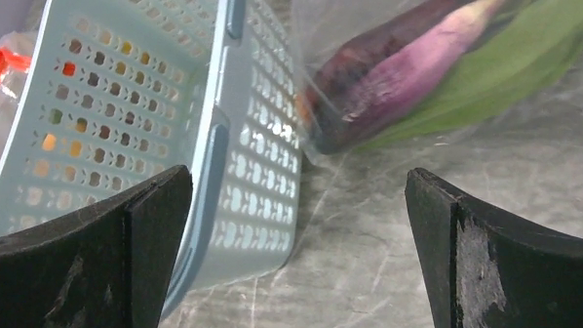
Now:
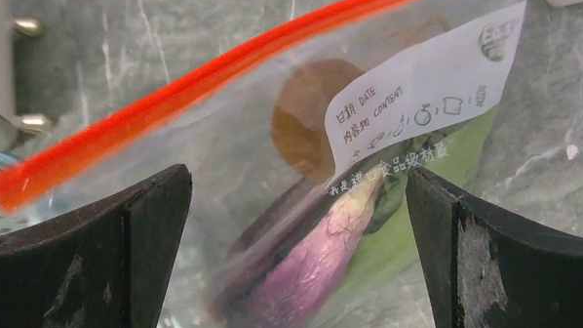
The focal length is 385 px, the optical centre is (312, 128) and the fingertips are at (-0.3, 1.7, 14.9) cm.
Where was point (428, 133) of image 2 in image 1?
out of view
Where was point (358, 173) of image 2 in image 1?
out of view
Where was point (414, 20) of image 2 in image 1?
out of view
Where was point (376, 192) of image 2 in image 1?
[492, 11]
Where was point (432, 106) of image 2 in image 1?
out of view
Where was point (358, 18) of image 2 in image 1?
out of view
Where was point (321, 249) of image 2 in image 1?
[427, 43]
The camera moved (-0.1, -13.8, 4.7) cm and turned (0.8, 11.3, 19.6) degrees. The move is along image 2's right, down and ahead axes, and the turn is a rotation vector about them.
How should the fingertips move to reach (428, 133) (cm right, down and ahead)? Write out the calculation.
Match in image 1: out of view, so can't triangulate
Depth by eye ≈ 21.1 cm
Right of the camera = (x − centre x) × depth ÷ focal length = (428 − 312) × 21.1 ÷ 385 = 6.4 cm
Down from the camera = (y − centre y) × depth ÷ focal length = (133 − 128) × 21.1 ÷ 385 = 0.3 cm
Offset = (right, down, depth) − fingertips = (6.4, 0.3, 21.1) − (-0.3, 1.7, 14.9) = (6.7, -1.4, 6.2) cm
Between the fingers? no
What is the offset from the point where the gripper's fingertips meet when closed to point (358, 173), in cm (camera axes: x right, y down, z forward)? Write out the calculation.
Match in image 1: out of view, so can't triangulate
Depth by eye ≈ 21.5 cm
Right of the camera = (x − centre x) × depth ÷ focal length = (358 − 312) × 21.5 ÷ 385 = 2.6 cm
Down from the camera = (y − centre y) × depth ÷ focal length = (173 − 128) × 21.5 ÷ 385 = 2.5 cm
Offset = (right, down, depth) − fingertips = (2.6, 2.5, 21.5) − (-0.3, 1.7, 14.9) = (2.9, 0.8, 6.6) cm
Between the fingers? no
